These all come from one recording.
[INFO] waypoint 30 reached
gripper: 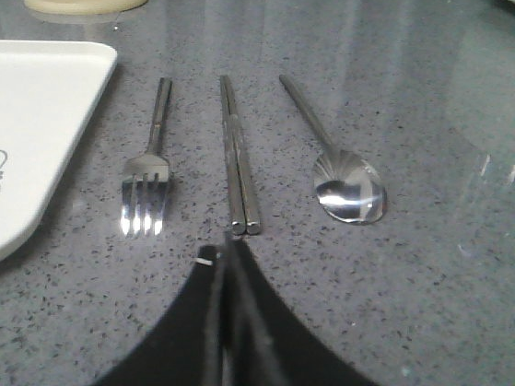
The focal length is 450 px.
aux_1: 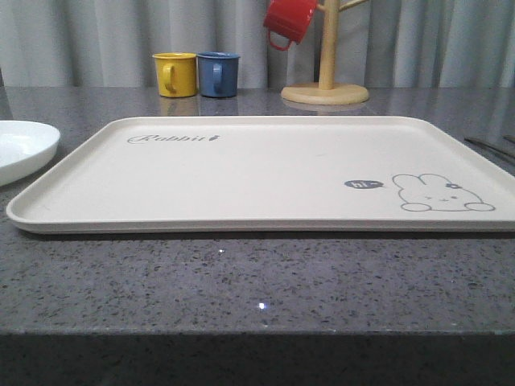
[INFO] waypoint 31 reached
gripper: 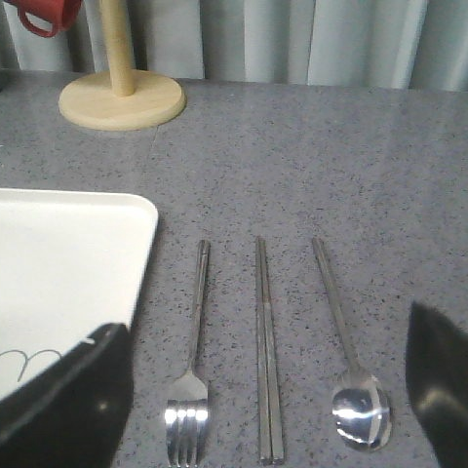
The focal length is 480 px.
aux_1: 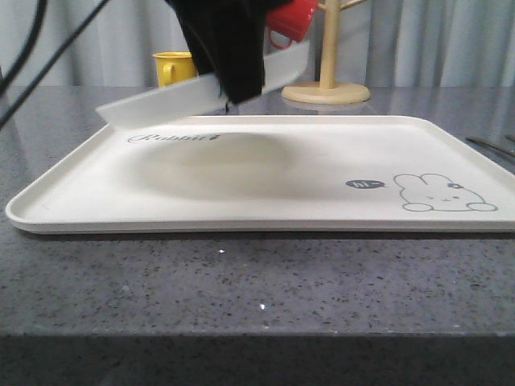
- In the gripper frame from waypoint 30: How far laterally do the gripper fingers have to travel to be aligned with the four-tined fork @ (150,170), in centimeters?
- 3.9 centimetres left
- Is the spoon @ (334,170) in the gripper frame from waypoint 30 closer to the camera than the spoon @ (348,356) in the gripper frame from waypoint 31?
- Yes
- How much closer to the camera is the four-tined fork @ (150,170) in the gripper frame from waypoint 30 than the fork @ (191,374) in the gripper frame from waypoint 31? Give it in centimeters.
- 6.3 centimetres
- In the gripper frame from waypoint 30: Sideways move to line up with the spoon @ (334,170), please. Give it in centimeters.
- 6.2 centimetres right
